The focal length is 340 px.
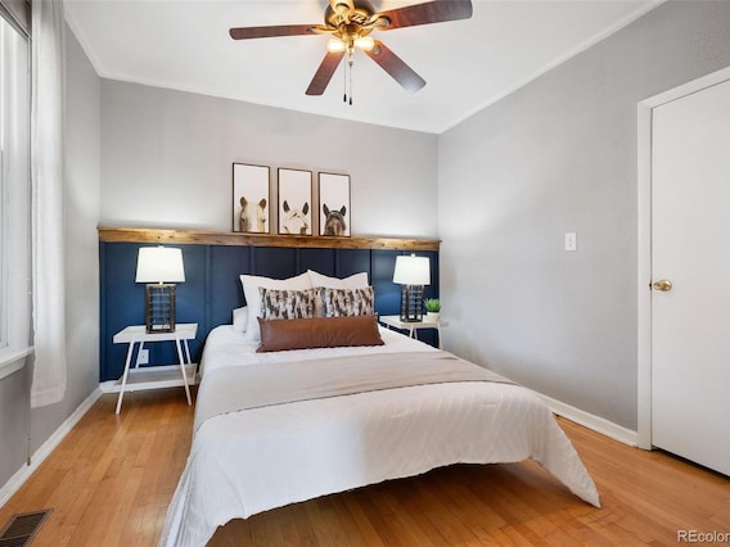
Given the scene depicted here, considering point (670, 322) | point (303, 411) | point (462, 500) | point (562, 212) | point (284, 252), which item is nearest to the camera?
point (303, 411)

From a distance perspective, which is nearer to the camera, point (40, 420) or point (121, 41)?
point (40, 420)

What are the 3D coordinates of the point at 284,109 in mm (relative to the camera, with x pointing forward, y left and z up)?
(3308, 791, 1597)

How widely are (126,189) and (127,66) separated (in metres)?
0.96

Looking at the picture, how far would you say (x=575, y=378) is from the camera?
2551 millimetres

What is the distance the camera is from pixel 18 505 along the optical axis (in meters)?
1.46

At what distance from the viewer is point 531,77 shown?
2.86 m

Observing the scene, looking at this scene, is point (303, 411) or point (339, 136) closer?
point (303, 411)

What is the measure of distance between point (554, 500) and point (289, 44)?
3.11m

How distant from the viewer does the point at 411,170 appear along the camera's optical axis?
3.89 metres

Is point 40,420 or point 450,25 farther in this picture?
point 450,25

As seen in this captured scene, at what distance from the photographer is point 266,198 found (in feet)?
10.6

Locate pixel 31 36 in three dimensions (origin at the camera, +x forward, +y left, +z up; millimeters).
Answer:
(1672, 1707, 1211)

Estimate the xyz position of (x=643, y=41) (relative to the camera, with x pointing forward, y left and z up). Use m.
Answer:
(2.17, -1.68, 1.41)

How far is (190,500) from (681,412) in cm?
254

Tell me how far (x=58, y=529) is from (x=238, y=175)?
2.66 meters

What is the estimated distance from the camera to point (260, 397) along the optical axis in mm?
1402

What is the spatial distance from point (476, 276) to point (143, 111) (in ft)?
11.1

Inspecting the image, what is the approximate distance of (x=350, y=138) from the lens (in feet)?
11.7

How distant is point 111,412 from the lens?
2.43 m

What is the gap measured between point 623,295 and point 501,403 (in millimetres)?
1315

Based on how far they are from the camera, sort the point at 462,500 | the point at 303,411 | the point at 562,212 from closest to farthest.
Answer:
the point at 303,411 → the point at 462,500 → the point at 562,212

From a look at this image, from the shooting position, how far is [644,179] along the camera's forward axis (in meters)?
2.17
